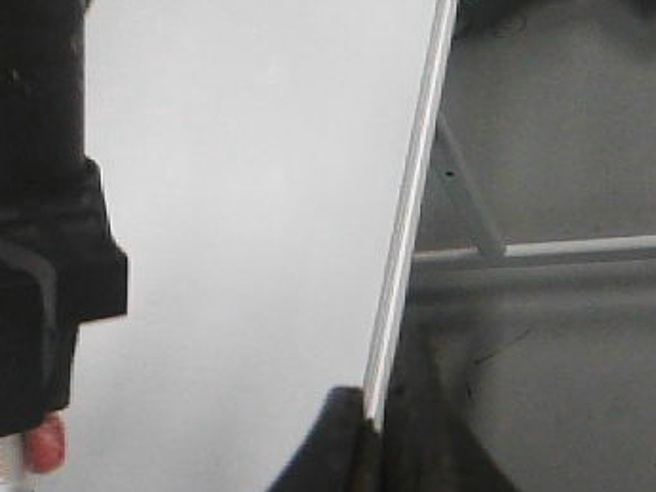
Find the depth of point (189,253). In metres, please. 0.487 metres or so.
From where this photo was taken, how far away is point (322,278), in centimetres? Roughly 54.0 centimetres.
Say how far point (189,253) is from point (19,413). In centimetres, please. Approximately 20.4 centimetres.
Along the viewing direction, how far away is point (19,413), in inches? It's 11.4 inches away.
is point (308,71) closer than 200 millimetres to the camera No
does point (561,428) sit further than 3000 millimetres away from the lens No
